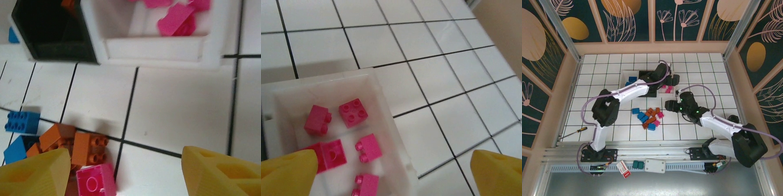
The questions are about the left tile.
The pink lego near [95, 181], left or right of the fingertips, and how much? (in inches) A rough figure will do. Use a full sentence.
Answer: I need to move sideways to line up with the pink lego near [95, 181], and the move is 1 in to the left.
The gripper must shift which way to line up with the orange lego near [88, 148], left or right? Use a full sentence.
Answer: For alignment with the orange lego near [88, 148], the direction of travel is left.
how much further forward from fingertips to the pink lego near [95, 181]
(in inches) A rough figure will do. Use a full sentence.
Answer: Counting only the direction the gripper points, the pink lego near [95, 181] is ahead of the jaw tips by 2 in.
